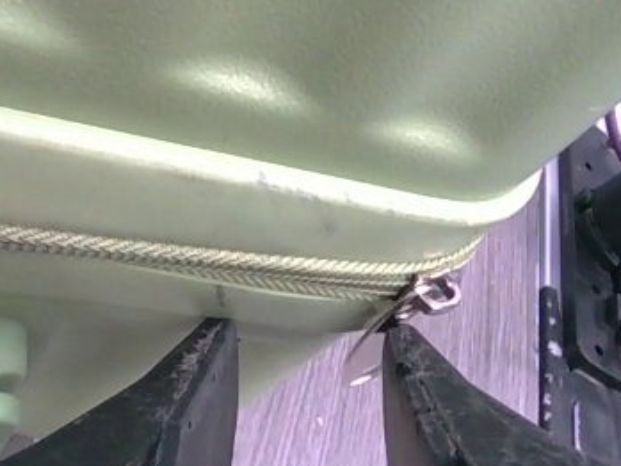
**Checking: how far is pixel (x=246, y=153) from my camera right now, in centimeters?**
10.7 centimeters

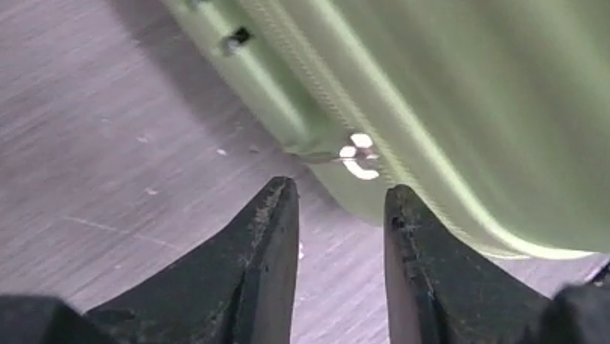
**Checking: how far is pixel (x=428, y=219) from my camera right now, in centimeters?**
11.2 centimeters

